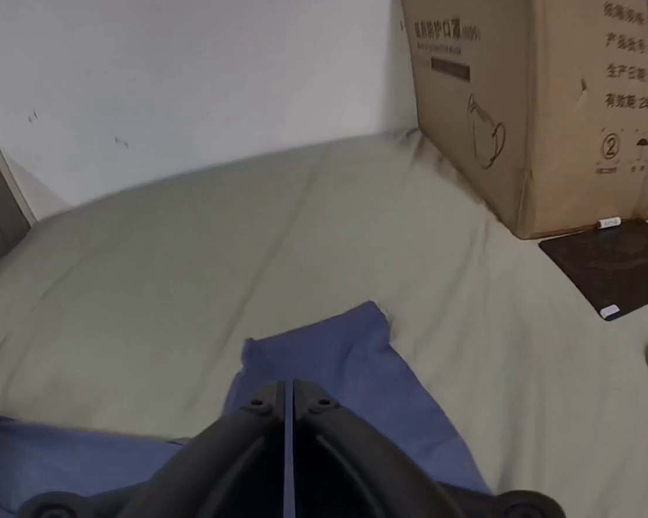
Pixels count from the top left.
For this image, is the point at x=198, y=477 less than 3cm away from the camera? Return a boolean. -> False
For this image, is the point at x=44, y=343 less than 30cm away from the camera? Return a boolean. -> False
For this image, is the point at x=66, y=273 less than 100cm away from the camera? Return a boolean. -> True
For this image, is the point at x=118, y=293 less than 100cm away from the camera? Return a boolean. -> True
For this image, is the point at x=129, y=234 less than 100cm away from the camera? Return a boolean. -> True
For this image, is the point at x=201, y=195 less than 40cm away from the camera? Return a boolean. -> False
